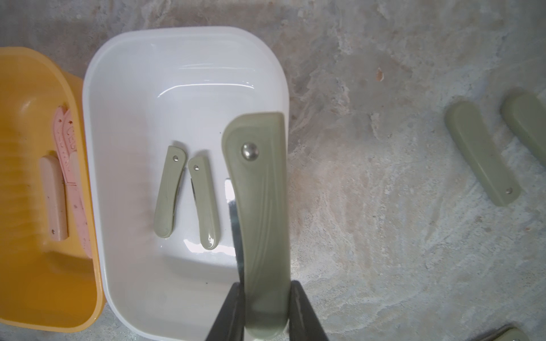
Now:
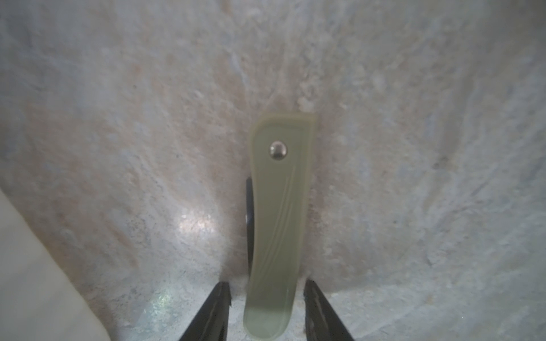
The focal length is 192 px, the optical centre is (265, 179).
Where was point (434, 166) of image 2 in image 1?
[430, 221]
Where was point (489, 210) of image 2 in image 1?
[452, 246]
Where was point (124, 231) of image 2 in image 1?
[304, 215]
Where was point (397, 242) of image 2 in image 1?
[414, 251]
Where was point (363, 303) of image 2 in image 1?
[394, 281]
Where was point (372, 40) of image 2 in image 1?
[412, 176]
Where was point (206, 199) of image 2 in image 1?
[342, 211]
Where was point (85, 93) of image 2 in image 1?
[318, 167]
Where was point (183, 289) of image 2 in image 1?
[314, 250]
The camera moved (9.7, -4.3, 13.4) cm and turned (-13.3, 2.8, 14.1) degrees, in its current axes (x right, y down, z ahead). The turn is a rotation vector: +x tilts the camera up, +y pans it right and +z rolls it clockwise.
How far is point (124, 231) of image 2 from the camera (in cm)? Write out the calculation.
In image 1: (304, 215)
Lens distortion: small
Without the rotation = (304, 215) rotated by (13.3, -2.8, -14.1) degrees = (296, 161)
Disparity in x = 296 - 124 = 172 px
Pixels from centre = 296 - 265 = 31 px
Depth = (focal length * move right - pixels from centre * move ahead) / disparity = (192 * 9.7 - 31 * 13.4) / 172 = (1862.4 - 415.4) / 172 = 1447 / 172 = 8.4 cm
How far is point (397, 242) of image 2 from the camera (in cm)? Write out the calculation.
In image 1: (414, 251)
Lens distortion: small
Without the rotation = (414, 251) rotated by (13.3, -2.8, -14.1) degrees = (401, 168)
Disparity in y = 168 - 242 = -74 px
Pixels from centre = 168 - 179 = -11 px
Depth = (focal length * move down - pixels from centre * move ahead) / disparity = (192 * (-4.3) - (-11) * 13.4) / (-74) = (-825.6 - (-147.4)) / (-74) = -678.2 / (-74) = 9.2 cm
